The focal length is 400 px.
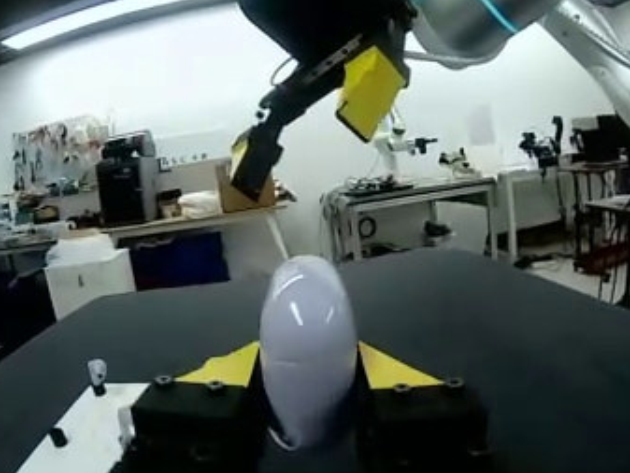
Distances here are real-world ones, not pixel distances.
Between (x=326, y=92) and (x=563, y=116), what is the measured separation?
3778 millimetres

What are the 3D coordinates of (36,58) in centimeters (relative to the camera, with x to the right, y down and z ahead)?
(-268.5, -162.1, 279.5)

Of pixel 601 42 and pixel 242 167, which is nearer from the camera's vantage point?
pixel 242 167

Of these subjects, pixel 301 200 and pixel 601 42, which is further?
pixel 301 200

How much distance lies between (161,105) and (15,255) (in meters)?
1.99

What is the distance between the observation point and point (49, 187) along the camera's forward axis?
289.1 centimetres

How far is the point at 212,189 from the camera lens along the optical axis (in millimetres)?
2857

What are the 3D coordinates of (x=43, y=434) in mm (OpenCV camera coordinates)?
(-215, 166, 232)

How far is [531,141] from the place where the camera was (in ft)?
8.65

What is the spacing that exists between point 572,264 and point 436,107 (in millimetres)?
1693

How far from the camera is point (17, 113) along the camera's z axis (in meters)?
2.84

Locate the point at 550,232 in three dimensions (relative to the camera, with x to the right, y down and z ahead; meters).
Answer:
(2.159, 0.011, 3.170)

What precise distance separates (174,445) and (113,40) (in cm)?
370.4

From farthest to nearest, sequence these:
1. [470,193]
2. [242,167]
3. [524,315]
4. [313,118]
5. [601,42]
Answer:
[313,118], [470,193], [601,42], [524,315], [242,167]

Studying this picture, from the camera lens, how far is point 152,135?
272.3 centimetres

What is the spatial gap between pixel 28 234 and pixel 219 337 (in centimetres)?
286.8

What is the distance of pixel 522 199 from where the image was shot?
3.12 meters

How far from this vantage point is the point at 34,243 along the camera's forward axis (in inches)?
90.63

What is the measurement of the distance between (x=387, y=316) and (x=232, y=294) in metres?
0.27

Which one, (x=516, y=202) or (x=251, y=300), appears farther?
(x=516, y=202)

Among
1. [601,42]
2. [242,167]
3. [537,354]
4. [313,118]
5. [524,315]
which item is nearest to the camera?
[242,167]

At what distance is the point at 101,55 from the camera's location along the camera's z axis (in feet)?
9.31

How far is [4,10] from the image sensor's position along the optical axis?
2.37m
